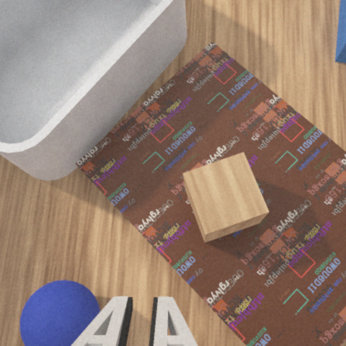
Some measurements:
> Find the left/right offset of the cube @ (225, 197) relative to the tips of the gripper.
Options: right 0.034 m | left 0.034 m
right 0.034 m
> Would moving the gripper 0.18 m in its pointing direction leave it still before the book?
Options: No | Yes
No
> In the eye-in-hand camera, how far vertically is the ball from the gripper's approach line?
Options: up 0.041 m | down 0.041 m
down 0.041 m
> what in-plane offset gets the end effector aligned with the book in the wrist cam view
Options: left 0.083 m, up 0.005 m | right 0.083 m, up 0.005 m
right 0.083 m, up 0.005 m
